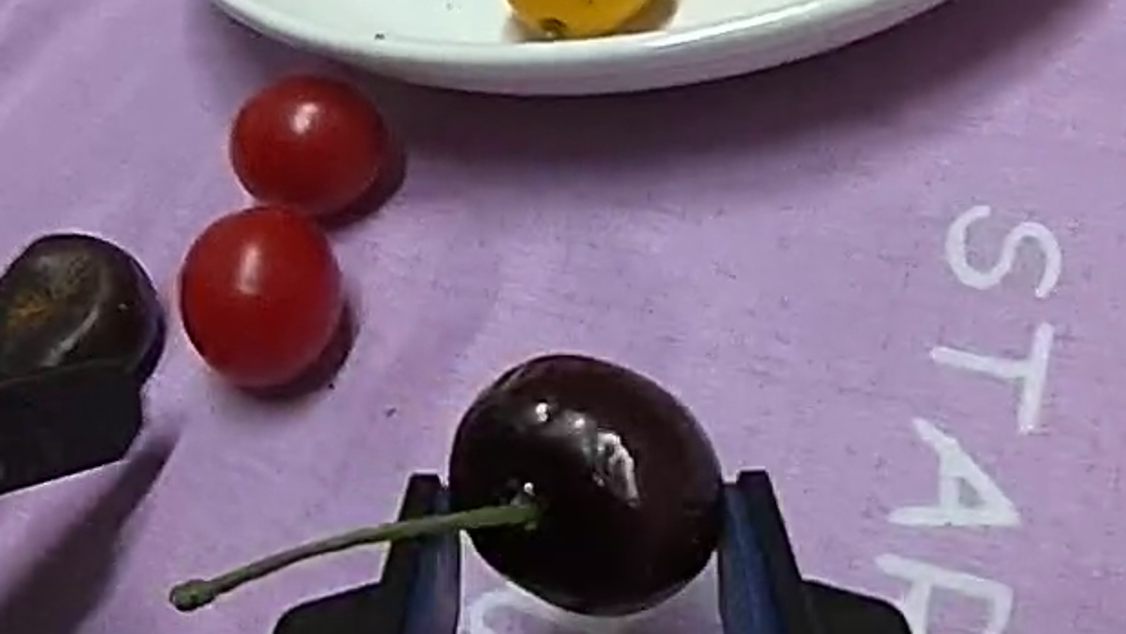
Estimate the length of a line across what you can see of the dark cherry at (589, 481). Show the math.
Physical size ≈ 2.6 cm
Endpoints: (534, 593), (641, 378)
Size in pixels = √((641 − 534)² + (593 − 378)²) = 240 px
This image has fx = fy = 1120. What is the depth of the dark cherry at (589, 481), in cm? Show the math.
Depth = focal length × physical size ÷ size in pixels = 1120 × 2.6 ÷ 240 = 12.1 cm
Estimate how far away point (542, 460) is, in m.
0.114
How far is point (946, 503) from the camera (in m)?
0.159
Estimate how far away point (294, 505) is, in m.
0.184
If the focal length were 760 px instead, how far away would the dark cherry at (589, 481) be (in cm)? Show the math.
Depth = focal length × physical size ÷ size in pixels = 760 × 2.6 ÷ 240 = 8.2 cm
